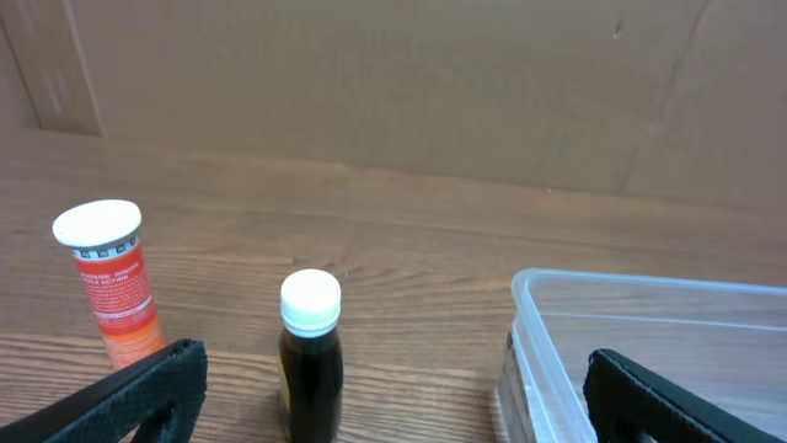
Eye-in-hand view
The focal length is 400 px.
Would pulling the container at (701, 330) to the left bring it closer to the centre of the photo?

yes

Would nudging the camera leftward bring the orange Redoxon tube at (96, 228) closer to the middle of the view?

yes

